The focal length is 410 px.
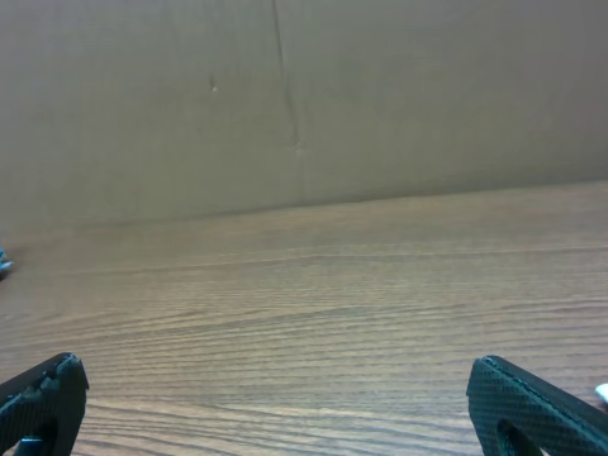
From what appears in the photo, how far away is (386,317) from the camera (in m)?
0.39

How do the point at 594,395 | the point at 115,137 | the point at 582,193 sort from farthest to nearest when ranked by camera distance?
the point at 115,137
the point at 582,193
the point at 594,395

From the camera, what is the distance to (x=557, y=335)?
341 mm

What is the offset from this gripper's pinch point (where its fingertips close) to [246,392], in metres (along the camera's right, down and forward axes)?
(-0.040, 0.098, 0.236)

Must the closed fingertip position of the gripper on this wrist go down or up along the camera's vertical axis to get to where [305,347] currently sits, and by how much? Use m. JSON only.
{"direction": "down", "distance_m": 0.072}

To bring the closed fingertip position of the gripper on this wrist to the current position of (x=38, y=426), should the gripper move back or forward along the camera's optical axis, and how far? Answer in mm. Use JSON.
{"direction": "back", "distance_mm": 20}

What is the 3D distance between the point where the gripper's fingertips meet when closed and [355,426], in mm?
227

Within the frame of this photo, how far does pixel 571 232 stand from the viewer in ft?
1.54

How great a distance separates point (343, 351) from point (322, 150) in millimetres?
326

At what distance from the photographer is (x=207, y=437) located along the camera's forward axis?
29.7 cm

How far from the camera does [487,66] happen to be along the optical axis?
0.52m

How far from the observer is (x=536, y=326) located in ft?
1.16

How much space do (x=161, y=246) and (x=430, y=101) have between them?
0.43 m

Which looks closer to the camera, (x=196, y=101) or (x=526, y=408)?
(x=526, y=408)

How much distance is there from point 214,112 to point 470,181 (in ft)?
1.25

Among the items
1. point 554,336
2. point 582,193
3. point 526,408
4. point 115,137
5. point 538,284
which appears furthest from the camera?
point 115,137

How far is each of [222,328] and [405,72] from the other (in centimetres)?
38.8

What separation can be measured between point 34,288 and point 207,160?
0.991 feet

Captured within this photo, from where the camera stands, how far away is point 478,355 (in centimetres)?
33.3

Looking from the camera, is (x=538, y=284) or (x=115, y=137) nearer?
(x=538, y=284)

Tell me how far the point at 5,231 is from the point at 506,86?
2.868 ft

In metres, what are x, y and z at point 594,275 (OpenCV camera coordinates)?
(0.271, 0.044, 0.400)

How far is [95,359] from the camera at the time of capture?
39.2 centimetres

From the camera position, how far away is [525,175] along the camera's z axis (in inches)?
23.42

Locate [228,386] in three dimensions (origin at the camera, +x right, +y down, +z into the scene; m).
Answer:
(-0.063, 0.132, 0.338)

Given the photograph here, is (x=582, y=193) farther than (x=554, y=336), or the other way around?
(x=582, y=193)

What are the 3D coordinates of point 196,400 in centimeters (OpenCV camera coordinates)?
(-8.7, 14.1, 32.9)
